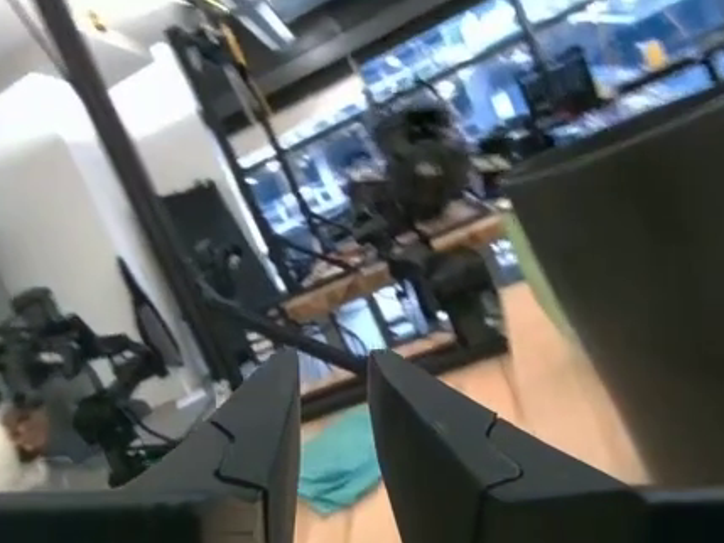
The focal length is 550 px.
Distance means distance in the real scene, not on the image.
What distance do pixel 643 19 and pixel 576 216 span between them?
510.0 cm

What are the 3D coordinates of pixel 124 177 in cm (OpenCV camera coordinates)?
(-34.9, -13.7, 77.1)

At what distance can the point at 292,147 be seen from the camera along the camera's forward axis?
4781 millimetres

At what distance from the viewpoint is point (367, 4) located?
4.66 m

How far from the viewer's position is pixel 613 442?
0.25 metres

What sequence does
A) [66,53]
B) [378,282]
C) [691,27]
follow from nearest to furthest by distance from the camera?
[66,53]
[378,282]
[691,27]

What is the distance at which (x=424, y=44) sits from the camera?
4.68 m

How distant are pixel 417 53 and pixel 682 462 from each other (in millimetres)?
4895

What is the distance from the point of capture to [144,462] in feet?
2.86

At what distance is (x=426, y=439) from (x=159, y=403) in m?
4.85

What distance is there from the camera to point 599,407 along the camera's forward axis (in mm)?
284

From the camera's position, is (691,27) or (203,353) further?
(691,27)

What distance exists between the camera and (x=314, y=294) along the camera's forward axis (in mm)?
1885

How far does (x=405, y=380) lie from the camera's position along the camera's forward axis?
0.302 ft

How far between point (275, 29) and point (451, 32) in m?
1.50

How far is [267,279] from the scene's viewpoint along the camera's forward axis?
227.5cm

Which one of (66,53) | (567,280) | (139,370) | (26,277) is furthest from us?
(26,277)

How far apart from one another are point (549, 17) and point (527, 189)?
16.302 ft

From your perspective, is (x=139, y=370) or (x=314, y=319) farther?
(x=314, y=319)

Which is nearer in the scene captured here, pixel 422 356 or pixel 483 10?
pixel 422 356

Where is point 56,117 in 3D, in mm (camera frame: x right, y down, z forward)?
(-2314, -1175, 3924)

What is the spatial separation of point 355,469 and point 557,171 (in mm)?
504

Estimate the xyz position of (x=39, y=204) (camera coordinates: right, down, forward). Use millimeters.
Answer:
(-2509, -522, 4011)
